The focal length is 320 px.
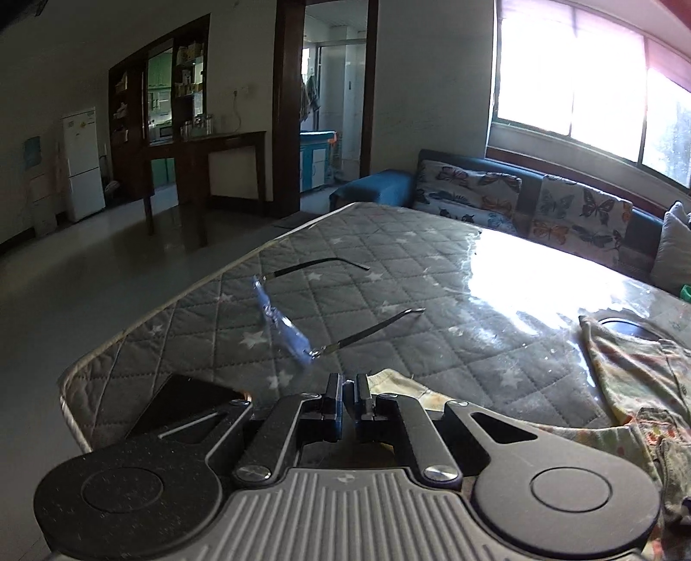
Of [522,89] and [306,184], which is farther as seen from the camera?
[306,184]

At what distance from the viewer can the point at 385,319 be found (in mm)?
353

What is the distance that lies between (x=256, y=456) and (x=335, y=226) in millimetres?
566

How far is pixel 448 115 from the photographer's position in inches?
74.43

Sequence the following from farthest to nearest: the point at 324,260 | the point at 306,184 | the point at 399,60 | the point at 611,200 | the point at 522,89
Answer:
the point at 306,184
the point at 522,89
the point at 399,60
the point at 611,200
the point at 324,260

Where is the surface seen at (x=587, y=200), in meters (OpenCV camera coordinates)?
(1.474, -0.626, 1.499)

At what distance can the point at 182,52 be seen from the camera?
265.7 cm

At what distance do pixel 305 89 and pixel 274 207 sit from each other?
7.742 ft

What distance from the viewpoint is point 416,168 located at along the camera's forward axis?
2.17m

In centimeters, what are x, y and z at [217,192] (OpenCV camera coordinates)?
(-145.9, -122.1, 323.4)

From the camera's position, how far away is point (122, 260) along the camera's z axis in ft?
7.49

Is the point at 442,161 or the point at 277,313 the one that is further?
the point at 442,161

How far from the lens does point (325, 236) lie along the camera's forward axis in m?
0.55

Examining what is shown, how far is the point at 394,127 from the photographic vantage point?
210.8 centimetres

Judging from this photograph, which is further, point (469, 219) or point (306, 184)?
point (306, 184)

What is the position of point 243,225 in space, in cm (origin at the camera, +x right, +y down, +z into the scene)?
(-101.1, -73.8, 292.7)

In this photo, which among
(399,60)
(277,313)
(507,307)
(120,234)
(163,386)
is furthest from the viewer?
(120,234)

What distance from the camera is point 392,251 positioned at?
51.2cm

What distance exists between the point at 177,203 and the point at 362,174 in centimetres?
265.4

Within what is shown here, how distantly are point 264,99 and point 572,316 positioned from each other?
9.971 ft

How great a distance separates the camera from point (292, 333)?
276 millimetres

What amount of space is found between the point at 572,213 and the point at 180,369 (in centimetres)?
209.7

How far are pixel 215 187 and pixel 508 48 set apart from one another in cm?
336.1
